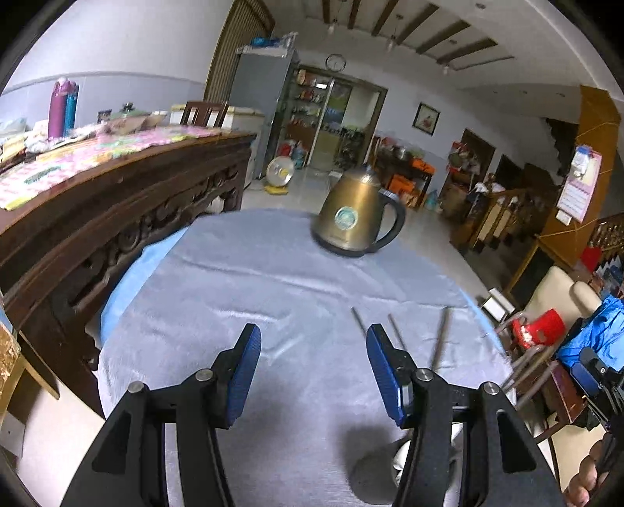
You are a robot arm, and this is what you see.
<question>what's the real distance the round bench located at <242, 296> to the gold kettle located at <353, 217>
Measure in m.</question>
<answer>0.319 m.</answer>
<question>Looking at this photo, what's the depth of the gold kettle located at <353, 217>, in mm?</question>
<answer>557 mm.</answer>
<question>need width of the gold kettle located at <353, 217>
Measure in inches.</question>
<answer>8.3 in.</answer>
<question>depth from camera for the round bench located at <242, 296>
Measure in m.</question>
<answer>0.402 m.</answer>
